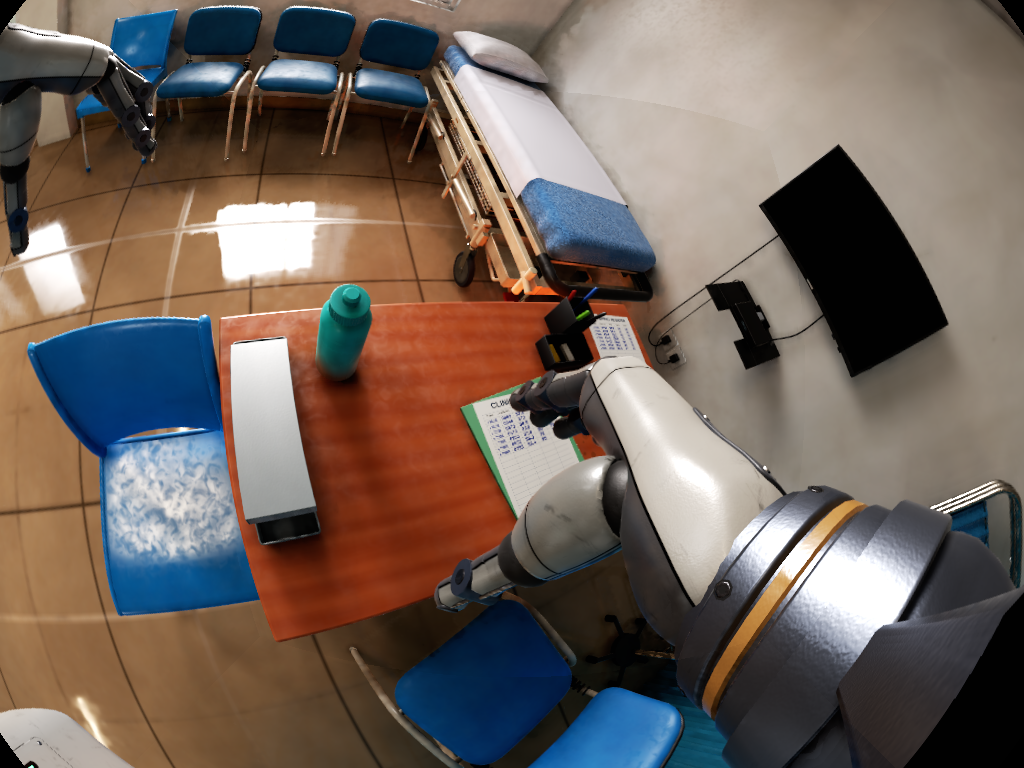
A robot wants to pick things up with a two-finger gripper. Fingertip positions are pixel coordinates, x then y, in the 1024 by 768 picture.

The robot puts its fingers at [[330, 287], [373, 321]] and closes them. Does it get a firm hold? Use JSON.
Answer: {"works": true}

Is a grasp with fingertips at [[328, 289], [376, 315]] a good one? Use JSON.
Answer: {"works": true}

